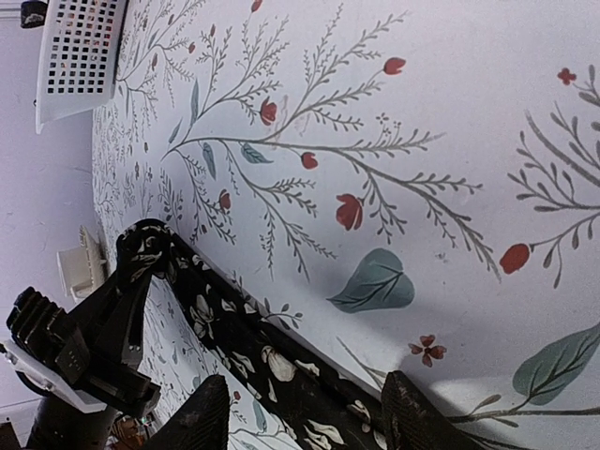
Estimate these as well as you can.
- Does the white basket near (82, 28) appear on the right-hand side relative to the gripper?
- nope
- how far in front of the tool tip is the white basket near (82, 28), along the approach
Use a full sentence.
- The approach depth from the fingertips to the white basket near (82, 28) is about 0.29 metres.
